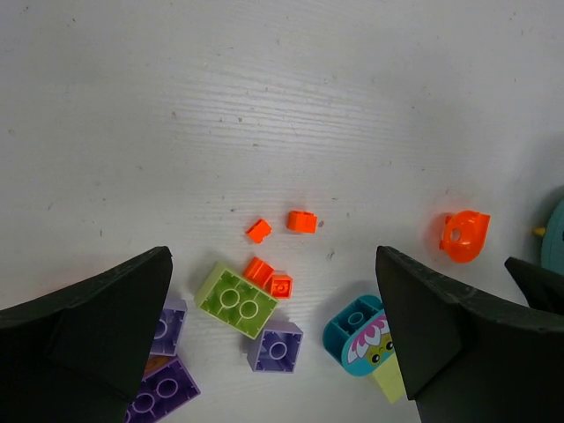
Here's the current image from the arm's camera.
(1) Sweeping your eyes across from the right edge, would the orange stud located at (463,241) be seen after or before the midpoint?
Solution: before
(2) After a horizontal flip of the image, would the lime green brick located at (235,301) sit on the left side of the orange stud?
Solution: no
